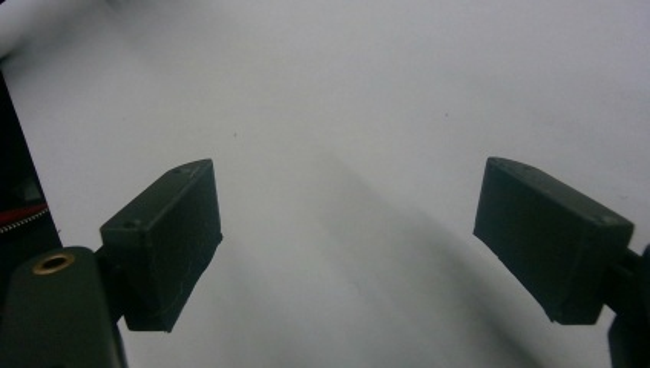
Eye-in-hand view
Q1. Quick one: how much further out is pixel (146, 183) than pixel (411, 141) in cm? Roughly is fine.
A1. 4

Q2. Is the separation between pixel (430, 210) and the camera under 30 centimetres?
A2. Yes.

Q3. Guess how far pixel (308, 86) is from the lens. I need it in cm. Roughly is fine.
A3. 19

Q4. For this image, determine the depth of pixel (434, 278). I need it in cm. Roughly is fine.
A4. 12

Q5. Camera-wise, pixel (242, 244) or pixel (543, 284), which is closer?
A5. pixel (543, 284)

